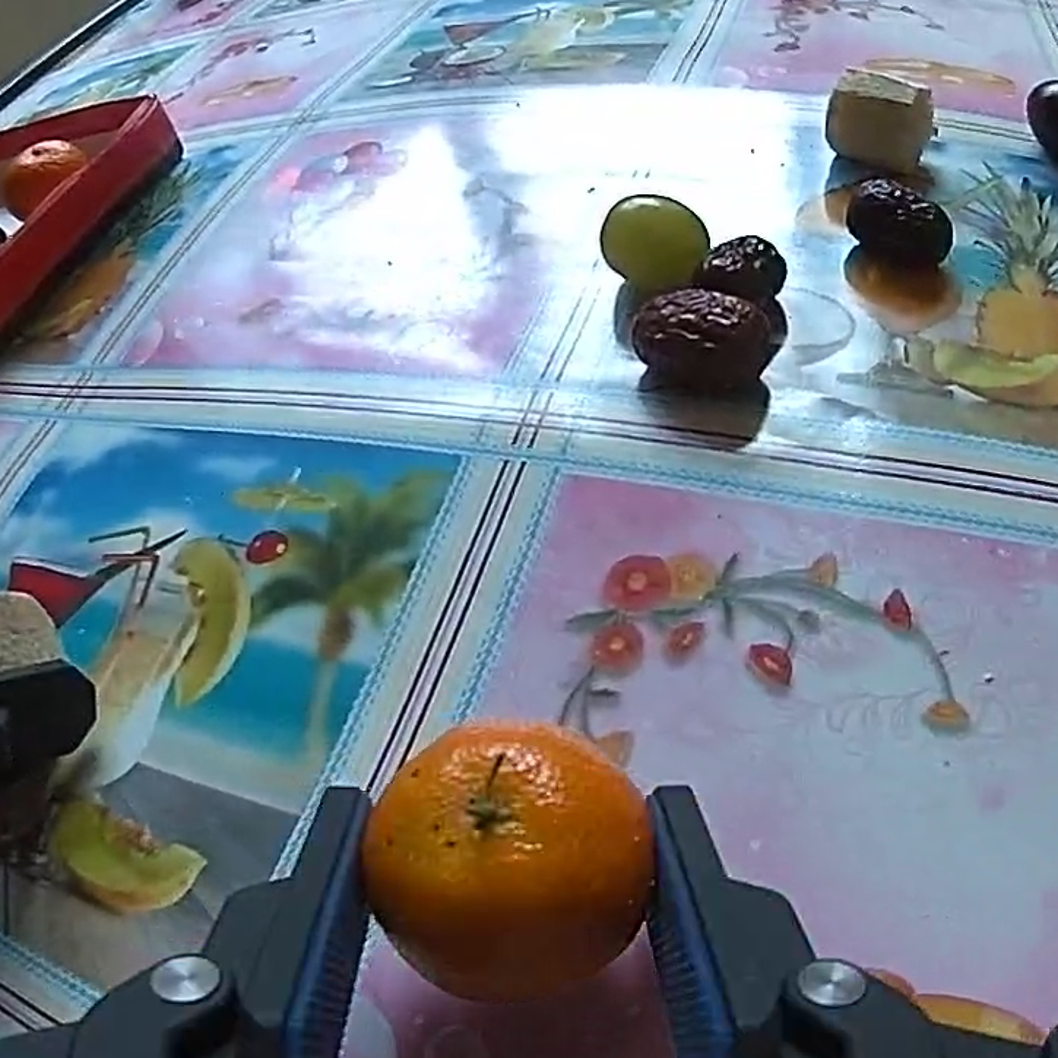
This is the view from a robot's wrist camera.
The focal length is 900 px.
- If the orange at x=507, y=862 is going to bump into the pale fruit chunk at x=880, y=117 by moving sideways, it has to move which way in the picture, right or left?
= right
- Would it be a mistake to describe the orange at x=507, y=862 as being to the left of the pale fruit chunk in this photo?
= no
